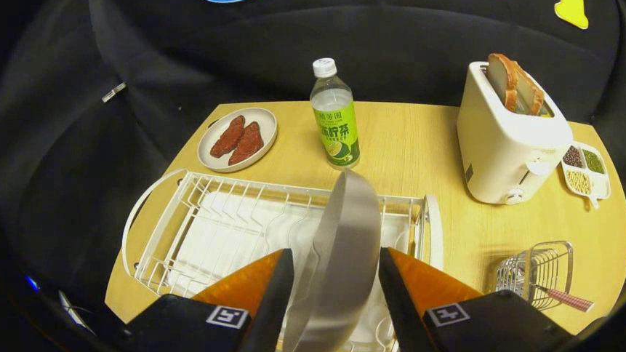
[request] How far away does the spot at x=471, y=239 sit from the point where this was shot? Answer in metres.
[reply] 0.284 m
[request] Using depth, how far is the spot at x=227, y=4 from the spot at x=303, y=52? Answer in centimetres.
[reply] 25.3 cm
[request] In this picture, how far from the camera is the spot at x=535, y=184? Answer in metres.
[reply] 0.230 m
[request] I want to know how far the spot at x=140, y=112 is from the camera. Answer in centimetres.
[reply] 71.7 cm
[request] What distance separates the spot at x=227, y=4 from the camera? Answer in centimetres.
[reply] 40.4 cm
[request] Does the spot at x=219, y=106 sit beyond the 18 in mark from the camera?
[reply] yes
